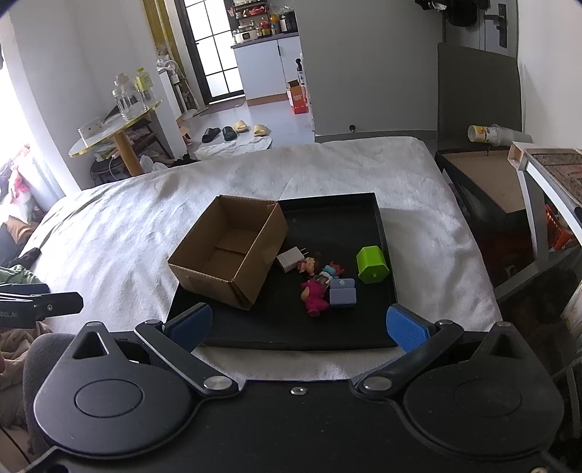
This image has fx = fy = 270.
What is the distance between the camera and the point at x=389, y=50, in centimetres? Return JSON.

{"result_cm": 133.4}

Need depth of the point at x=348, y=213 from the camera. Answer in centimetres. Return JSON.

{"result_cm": 62.0}

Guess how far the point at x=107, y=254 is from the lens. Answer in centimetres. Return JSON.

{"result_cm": 70.3}

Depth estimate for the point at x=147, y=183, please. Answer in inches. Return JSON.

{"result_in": 38.2}

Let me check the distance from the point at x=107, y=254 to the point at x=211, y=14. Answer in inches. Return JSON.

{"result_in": 133.0}

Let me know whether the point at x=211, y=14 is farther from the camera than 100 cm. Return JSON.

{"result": true}

